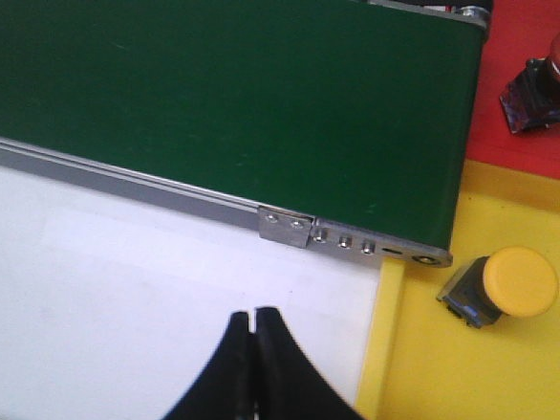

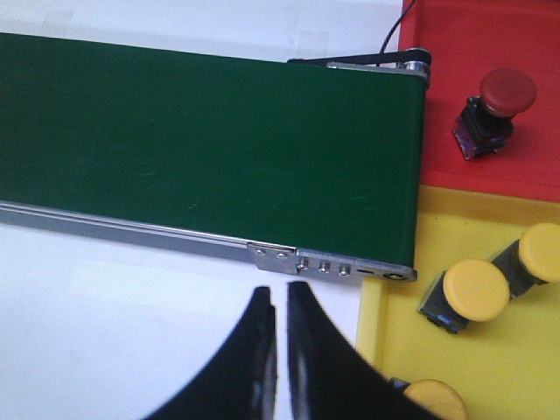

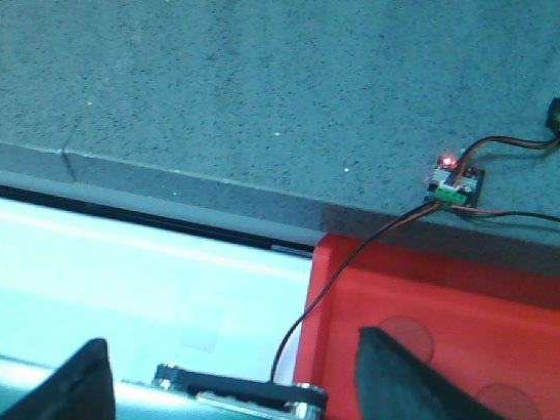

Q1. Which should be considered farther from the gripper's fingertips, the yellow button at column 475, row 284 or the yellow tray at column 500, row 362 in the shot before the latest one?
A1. yellow tray

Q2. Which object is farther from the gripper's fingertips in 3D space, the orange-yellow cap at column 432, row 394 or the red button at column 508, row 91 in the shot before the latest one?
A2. red button

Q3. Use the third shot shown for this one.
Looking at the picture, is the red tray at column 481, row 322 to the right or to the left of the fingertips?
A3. right

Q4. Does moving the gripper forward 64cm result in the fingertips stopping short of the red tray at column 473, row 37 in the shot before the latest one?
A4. no

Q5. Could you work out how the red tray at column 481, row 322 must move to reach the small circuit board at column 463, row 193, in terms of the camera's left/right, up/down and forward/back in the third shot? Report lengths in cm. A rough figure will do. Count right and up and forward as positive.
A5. [-4, 10, -6]

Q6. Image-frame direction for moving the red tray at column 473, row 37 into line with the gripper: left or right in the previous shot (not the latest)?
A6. left

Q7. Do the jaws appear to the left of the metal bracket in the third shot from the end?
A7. yes

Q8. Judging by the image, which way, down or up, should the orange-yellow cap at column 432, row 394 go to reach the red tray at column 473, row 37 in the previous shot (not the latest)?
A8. up

